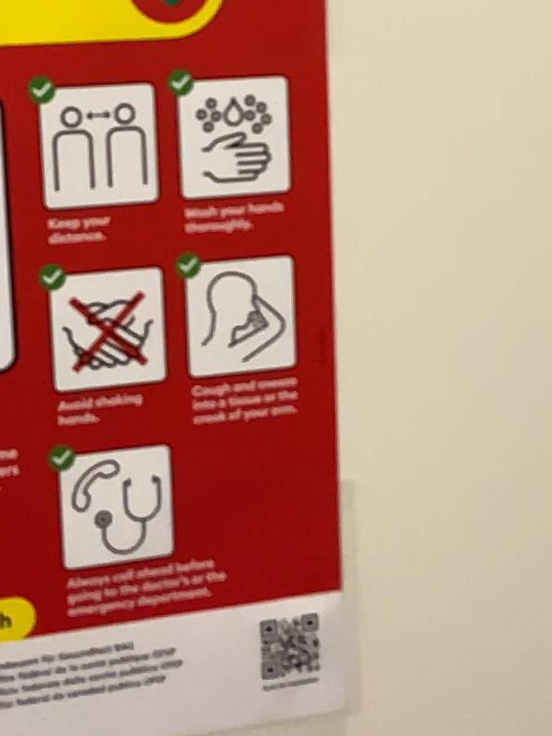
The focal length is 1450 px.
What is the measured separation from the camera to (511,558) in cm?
76

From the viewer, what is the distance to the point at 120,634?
2.31 ft

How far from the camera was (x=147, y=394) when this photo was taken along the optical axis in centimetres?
68

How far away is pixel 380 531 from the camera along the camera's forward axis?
2.40ft

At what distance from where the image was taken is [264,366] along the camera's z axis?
0.69 meters

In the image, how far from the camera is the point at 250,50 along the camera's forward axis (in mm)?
655

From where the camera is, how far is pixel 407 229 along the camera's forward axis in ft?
2.29

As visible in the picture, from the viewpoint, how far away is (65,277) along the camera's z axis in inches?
25.8
